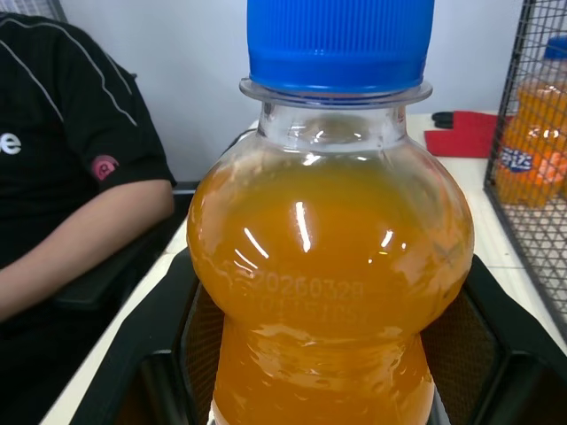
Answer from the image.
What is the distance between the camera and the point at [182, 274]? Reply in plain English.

From the viewpoint of this photo, the point at [182, 274] is 0.073 meters away.

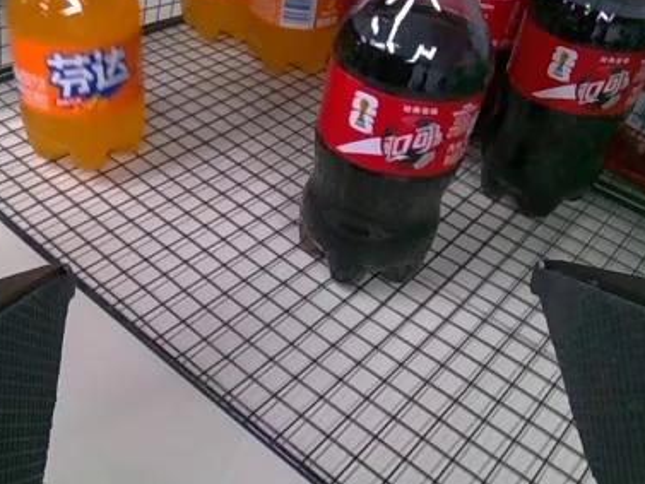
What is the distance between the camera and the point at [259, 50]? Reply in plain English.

From the viewpoint of this photo, the point at [259, 50] is 0.438 meters away.

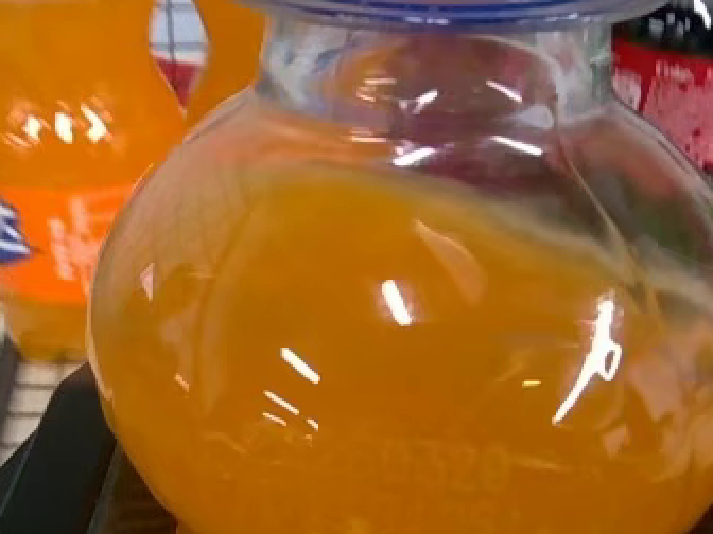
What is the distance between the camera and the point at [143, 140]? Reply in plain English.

From the viewpoint of this photo, the point at [143, 140] is 0.229 meters away.

